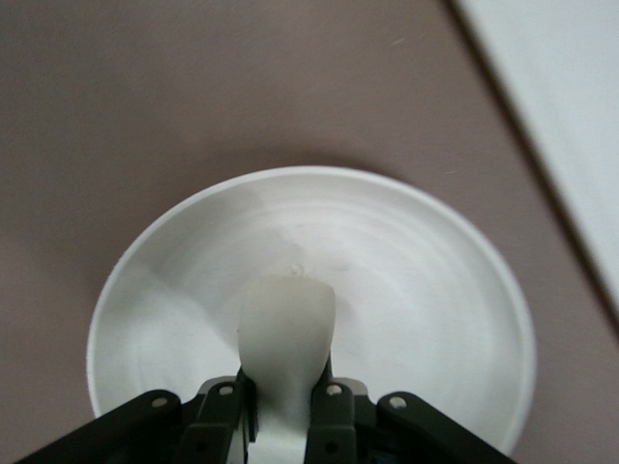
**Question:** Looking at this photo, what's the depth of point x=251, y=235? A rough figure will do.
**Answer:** 17 centimetres

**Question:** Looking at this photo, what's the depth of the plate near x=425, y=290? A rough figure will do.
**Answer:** 18 centimetres

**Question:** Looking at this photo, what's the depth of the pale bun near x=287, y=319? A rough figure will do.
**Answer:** 13 centimetres

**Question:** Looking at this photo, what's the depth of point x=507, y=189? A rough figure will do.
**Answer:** 17 centimetres

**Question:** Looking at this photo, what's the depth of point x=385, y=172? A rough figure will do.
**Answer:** 17 centimetres

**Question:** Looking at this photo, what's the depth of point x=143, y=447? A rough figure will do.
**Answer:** 10 centimetres

